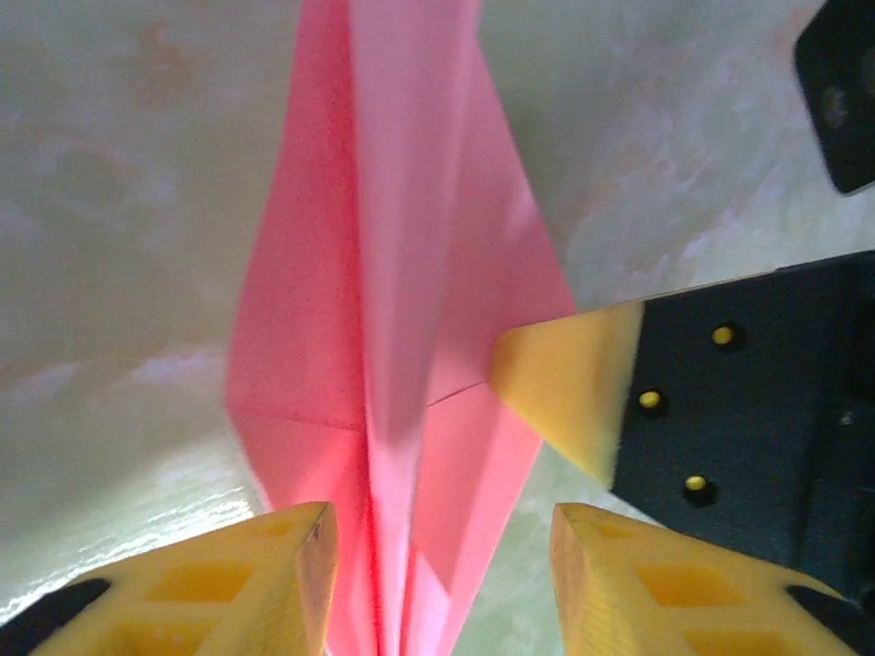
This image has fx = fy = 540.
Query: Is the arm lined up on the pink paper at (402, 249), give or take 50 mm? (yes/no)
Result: Yes
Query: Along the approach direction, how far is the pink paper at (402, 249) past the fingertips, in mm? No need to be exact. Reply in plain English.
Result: Close to 56 mm.
